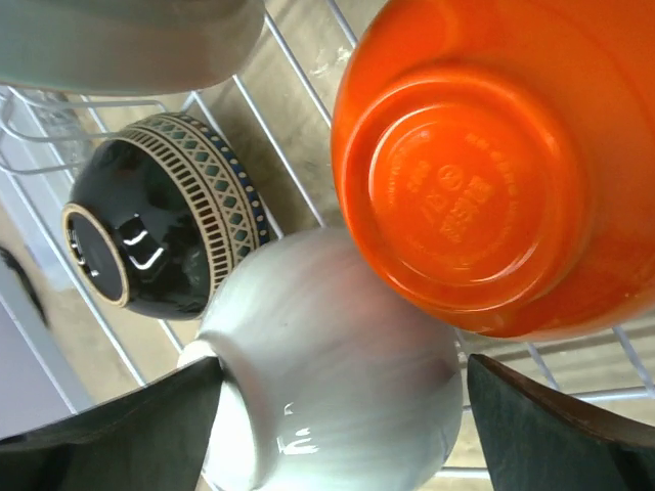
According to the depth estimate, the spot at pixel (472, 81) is 3.1 inches from the camera.
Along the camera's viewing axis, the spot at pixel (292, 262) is 5.4 inches out.
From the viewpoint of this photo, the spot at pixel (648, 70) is 2.8 inches away.
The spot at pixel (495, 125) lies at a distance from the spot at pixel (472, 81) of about 0.4 inches.
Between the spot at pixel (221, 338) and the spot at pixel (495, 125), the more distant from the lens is the spot at pixel (221, 338).
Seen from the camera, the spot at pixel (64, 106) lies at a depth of 13.9 inches.
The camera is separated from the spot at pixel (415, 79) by 3.3 inches.
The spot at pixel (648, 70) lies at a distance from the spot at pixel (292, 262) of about 3.9 inches.
